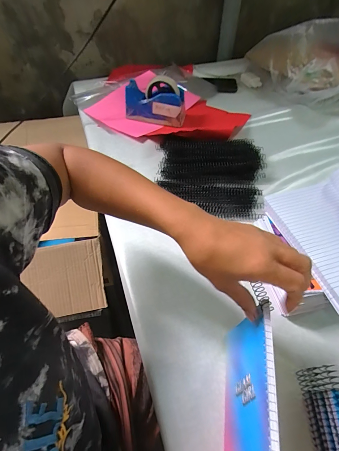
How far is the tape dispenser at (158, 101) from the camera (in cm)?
67.3
